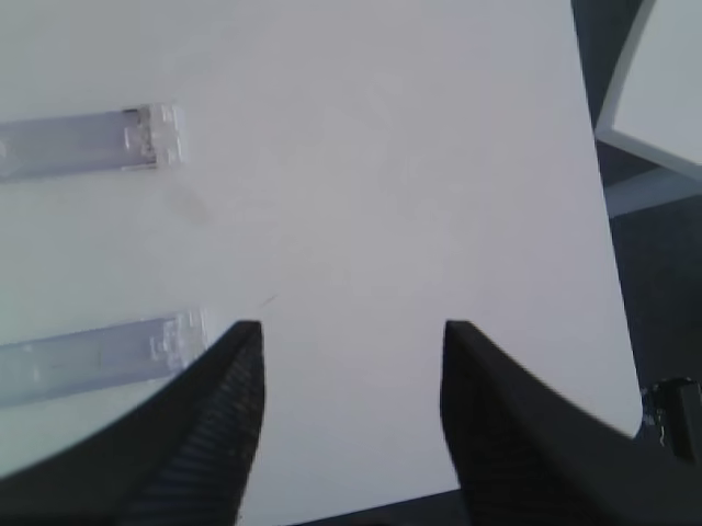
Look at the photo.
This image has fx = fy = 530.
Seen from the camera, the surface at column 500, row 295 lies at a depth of 35.2 centimetres.
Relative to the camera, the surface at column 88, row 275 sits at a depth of 31.4 centimetres.
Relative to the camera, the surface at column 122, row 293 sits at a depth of 31.6 centimetres.
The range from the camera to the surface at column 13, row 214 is 31.0 centimetres.
